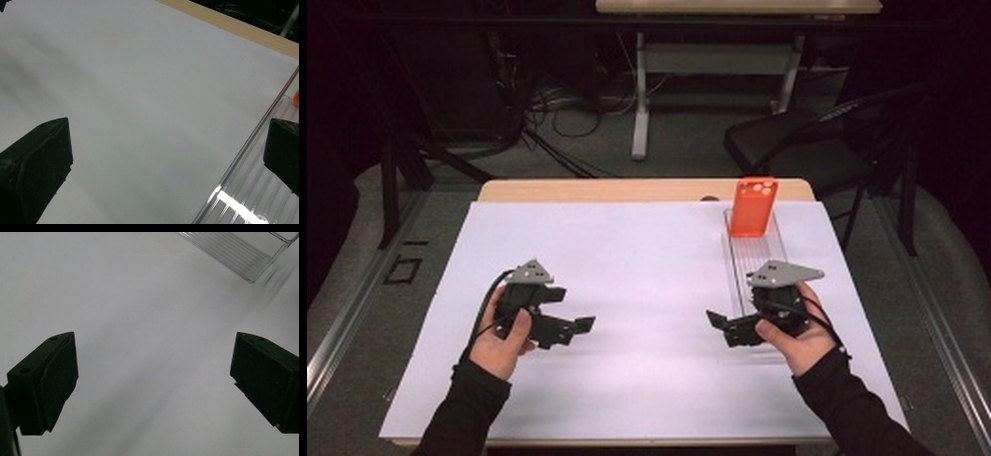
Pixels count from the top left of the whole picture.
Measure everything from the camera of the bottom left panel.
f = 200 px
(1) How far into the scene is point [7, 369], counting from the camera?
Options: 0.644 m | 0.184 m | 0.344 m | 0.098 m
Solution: 0.184 m
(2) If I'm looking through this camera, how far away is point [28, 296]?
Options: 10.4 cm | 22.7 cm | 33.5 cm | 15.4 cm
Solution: 22.7 cm
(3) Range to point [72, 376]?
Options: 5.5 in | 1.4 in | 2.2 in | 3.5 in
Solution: 3.5 in
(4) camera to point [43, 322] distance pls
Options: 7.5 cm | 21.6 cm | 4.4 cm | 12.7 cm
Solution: 21.6 cm
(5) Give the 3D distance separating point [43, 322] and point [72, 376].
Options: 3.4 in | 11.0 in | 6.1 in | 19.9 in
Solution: 6.1 in
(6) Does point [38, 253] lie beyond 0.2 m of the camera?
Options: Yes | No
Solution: Yes
